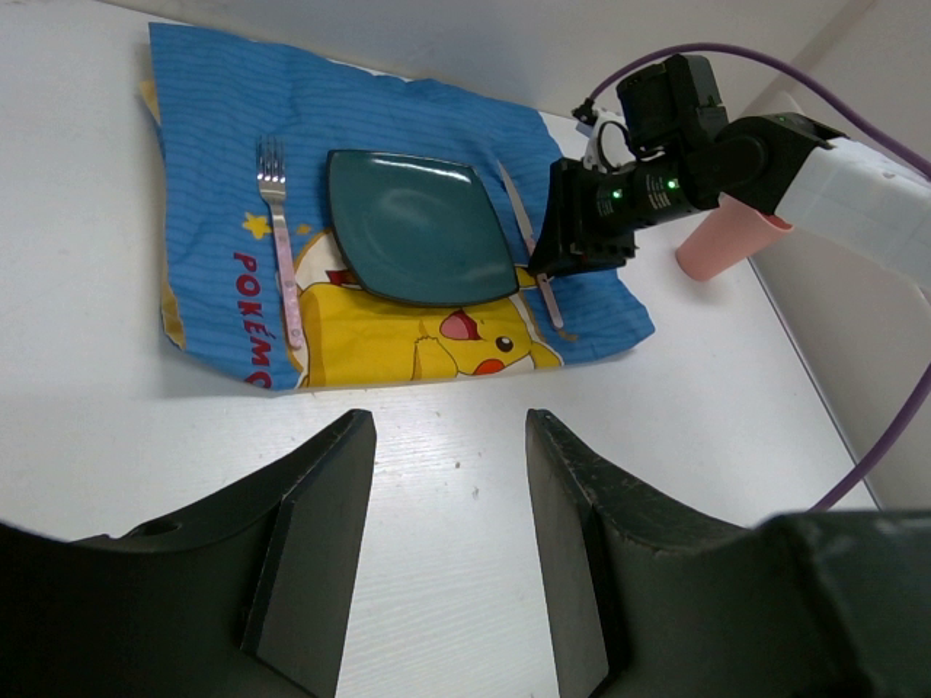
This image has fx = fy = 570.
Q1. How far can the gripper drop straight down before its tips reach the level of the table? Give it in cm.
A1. The tips are 28.8 cm up.

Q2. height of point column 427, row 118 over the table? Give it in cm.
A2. It's 3.2 cm up.

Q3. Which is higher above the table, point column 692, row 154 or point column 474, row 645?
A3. Point column 692, row 154 is higher.

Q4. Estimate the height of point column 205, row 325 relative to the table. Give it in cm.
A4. It's 3.6 cm up.

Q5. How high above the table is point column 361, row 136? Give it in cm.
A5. It's 2.0 cm up.

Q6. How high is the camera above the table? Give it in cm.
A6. It's 41.4 cm up.

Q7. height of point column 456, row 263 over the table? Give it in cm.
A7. Its height is 2.0 cm.

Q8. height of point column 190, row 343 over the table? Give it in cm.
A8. Its height is 4.5 cm.

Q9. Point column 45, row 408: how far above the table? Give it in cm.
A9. It's 0.0 cm up.

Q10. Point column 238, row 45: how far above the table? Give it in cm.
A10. Its height is 2.8 cm.

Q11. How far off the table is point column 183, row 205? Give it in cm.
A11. It's 2.6 cm up.

